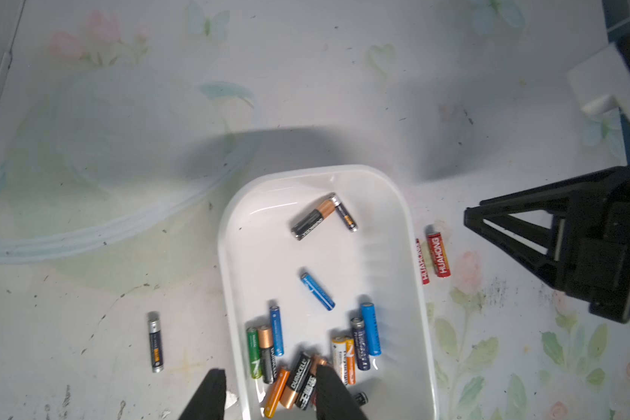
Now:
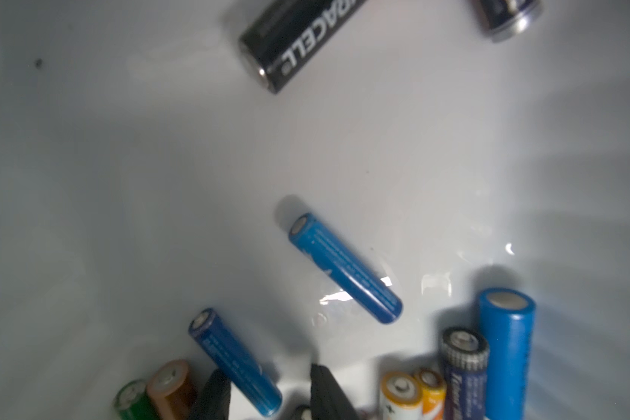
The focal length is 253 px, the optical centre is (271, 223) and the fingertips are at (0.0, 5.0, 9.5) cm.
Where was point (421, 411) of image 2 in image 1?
[346, 348]
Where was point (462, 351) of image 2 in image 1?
[356, 322]
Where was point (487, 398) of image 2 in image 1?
[366, 341]
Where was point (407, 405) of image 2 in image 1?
[340, 343]
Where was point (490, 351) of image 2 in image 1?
[364, 321]
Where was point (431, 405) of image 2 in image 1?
[349, 346]
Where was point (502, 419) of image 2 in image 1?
[373, 351]
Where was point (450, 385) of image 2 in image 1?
[354, 338]
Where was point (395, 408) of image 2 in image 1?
[336, 345]
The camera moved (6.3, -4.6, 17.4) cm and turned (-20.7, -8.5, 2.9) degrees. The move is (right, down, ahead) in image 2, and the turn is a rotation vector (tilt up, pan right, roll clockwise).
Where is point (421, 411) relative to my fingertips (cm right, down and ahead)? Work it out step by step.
In image 1: (346, 348)
Lens distortion: small
With the camera's turn undone = (346, 348) rotated by (20.7, 8.5, -2.9) degrees = (383, 247)
Disparity in y = 247 - 411 = -164 px
Pixels from centre = 247 - 223 = 24 px
Depth = (focal length × move down - pixels from centre × move ahead) / disparity = (253 × (-4.6) - 24 × 17.4) / (-164) = (-1163.8 - 417.6) / (-164) = -1581.4 / (-164) = 9.6 cm
Right of the camera ≈ 5.8 cm
Down from the camera ≈ 6.7 cm
From the fingertips = (right, down, depth) - fingertips = (5.8, 6.7, 9.6) - (0.0, 5.0, 9.5) = (5.8, 1.7, 0.1) cm
Would closing now pinch that exact spot? no
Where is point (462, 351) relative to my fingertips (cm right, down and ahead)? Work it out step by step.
In image 1: (356, 322)
Lens distortion: small, but non-square pixels can throw off triangulation
Estimated depth ≈ 8.6 cm
Right of the camera ≈ 6.5 cm
Down from the camera ≈ 4.1 cm
From the fingertips = (right, down, depth) - fingertips = (6.5, 4.1, 8.6) - (0.0, 5.0, 9.5) = (6.5, -0.9, -0.9) cm
Would closing now pinch that exact spot? no
